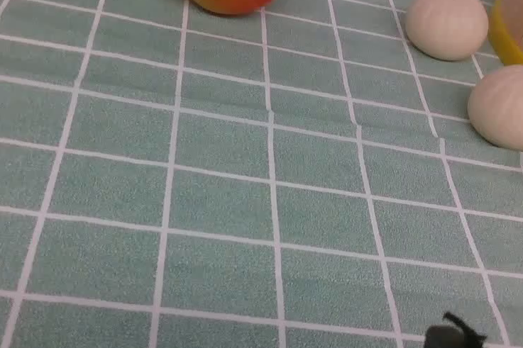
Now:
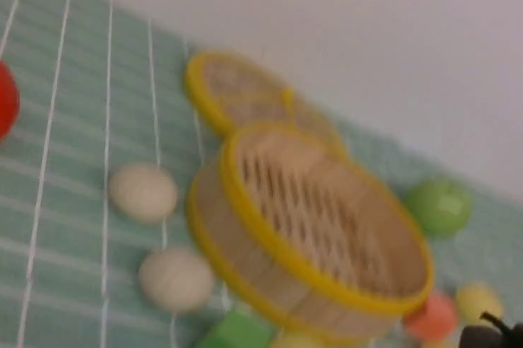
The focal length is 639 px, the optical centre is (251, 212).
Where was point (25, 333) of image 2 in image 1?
[369, 178]
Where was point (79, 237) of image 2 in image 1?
[392, 82]
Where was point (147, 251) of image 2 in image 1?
[469, 87]
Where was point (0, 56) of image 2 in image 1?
out of view
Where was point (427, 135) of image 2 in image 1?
out of view
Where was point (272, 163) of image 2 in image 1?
out of view
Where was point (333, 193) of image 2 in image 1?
out of view
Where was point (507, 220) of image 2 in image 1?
out of view
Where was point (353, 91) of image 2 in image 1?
out of view
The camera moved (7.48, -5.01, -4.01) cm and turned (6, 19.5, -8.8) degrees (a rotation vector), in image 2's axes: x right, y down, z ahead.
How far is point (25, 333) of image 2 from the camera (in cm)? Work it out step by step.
In image 1: (369, 178)
Lens distortion: small
Without the rotation = (369, 178) rotated by (-6, -19.5, 8.8) degrees = (149, 247)
Disparity in x = 149 - 25 = 124 px
Pixels from centre = 149 - 251 = -102 px
Depth = (focal length * move right - pixels from centre * move ahead) / disparity = (639 * 7.48 - (-102) * (-4.01)) / 124 = (4779.72 - 409.02) / 124 = 4370.7 / 124 = 35.2 cm
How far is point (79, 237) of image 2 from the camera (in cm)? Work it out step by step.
In image 1: (392, 82)
Lens distortion: small
Without the rotation = (392, 82) rotated by (-6, -19.5, 8.8) degrees = (185, 158)
Disparity in x = 185 - 79 = 106 px
Pixels from centre = 185 - 251 = -66 px
Depth = (focal length * move right - pixels from centre * move ahead) / disparity = (639 * 7.48 - (-66) * (-4.01)) / 106 = (4779.72 - 264.66) / 106 = 4515.06 / 106 = 42.6 cm
